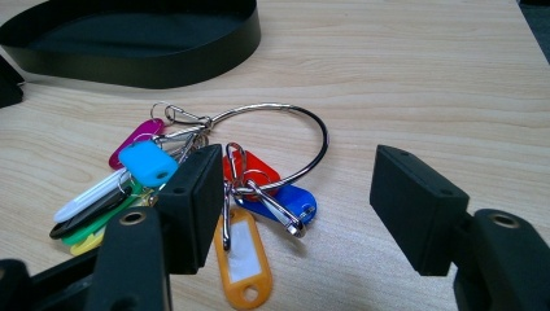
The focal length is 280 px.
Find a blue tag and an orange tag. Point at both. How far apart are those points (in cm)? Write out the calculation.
Blue tag: pixel (152, 165), depth ≈ 15.3 cm
Orange tag: pixel (247, 280), depth ≈ 12.2 cm
Offset in the image plane ≈ 7.3 cm
Depth offset = 15.3 - 12.2 = 3.1 cm
Straight-line distance = √(offset in the image plane² + depth offset²) = √(7.3² + 3.1²) = 7.9 cm
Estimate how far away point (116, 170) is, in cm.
18.0
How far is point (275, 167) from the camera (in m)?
0.17
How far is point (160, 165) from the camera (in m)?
0.15
